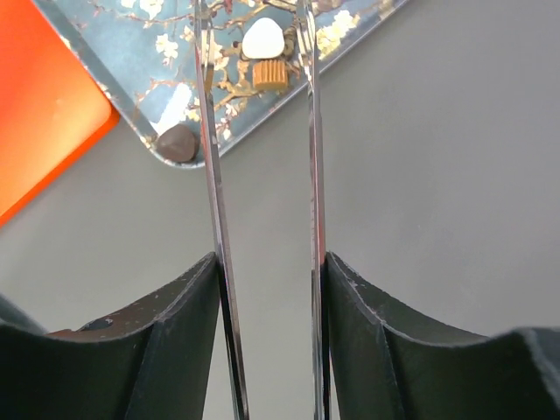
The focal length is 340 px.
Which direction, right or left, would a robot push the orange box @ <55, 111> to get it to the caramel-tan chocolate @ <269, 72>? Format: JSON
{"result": "right"}

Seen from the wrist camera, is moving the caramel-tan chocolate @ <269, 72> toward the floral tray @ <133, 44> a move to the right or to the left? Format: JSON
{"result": "left"}

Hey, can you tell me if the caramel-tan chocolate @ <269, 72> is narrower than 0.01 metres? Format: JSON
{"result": false}

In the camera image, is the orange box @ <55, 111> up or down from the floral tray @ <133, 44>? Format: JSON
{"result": "down"}

